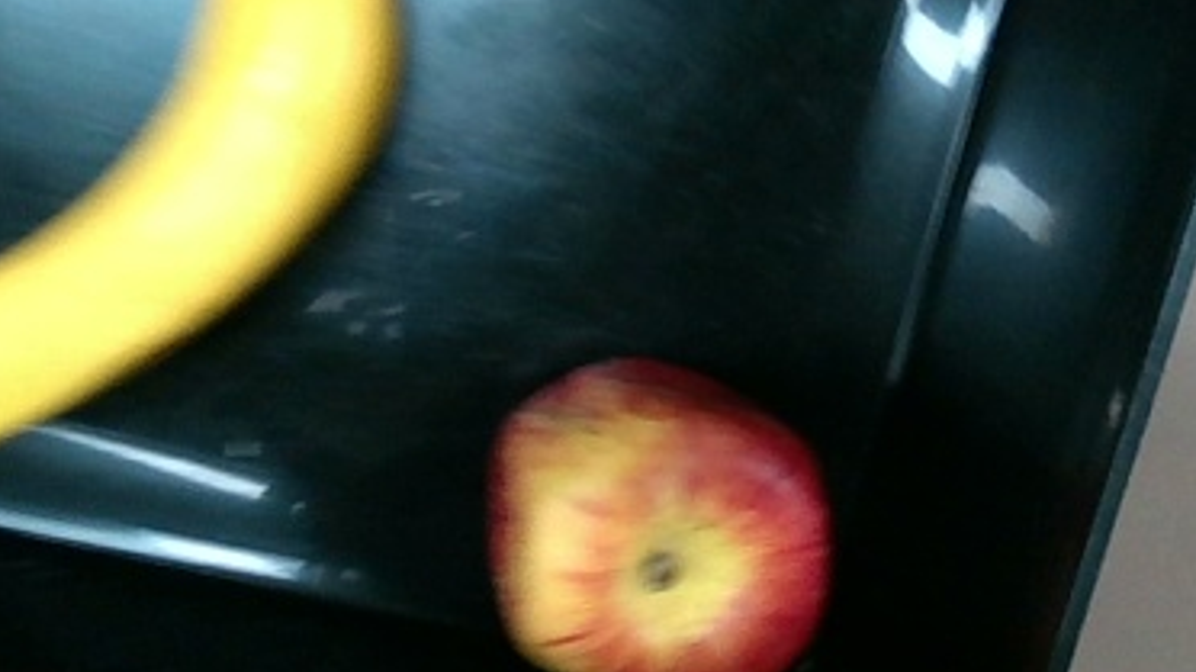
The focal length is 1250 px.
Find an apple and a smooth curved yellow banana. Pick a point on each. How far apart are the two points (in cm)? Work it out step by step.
Apple: pixel (660, 512), depth: about 24.3 cm
Smooth curved yellow banana: pixel (268, 127), depth: about 25.0 cm
Offset across the image: about 11.0 cm
Depth offset = 25.0 - 24.3 = 0.7 cm
Straight-line distance = sqrt(offset across the image^2 + depth offset^2) = sqrt(11.0^2 + 0.7^2) = 11.0 cm
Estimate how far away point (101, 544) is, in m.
0.294
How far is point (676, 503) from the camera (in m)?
0.243
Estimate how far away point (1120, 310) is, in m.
0.228
